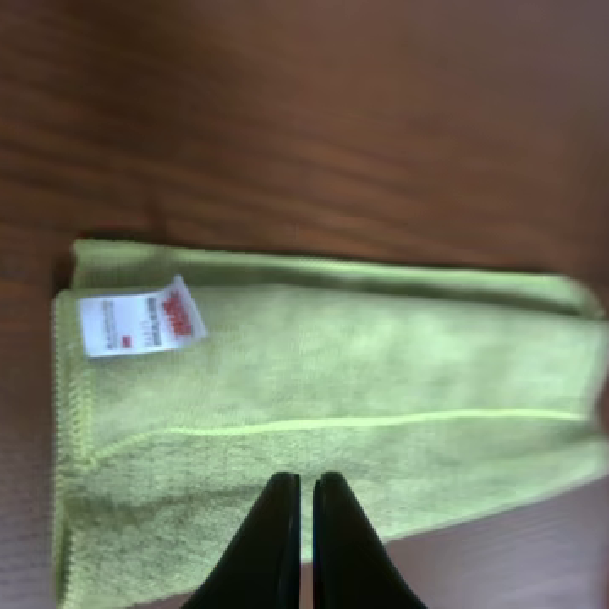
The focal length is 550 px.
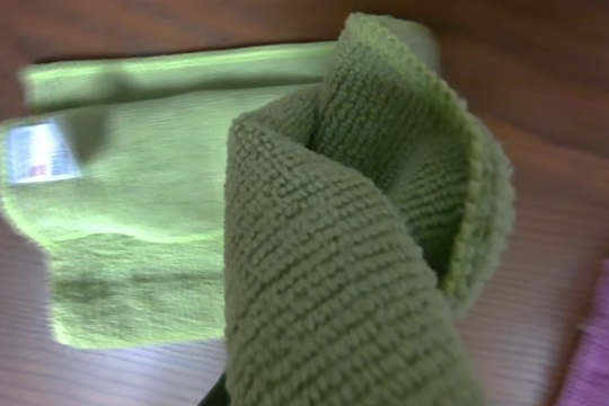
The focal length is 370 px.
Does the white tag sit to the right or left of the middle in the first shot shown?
left
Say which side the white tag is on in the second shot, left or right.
left
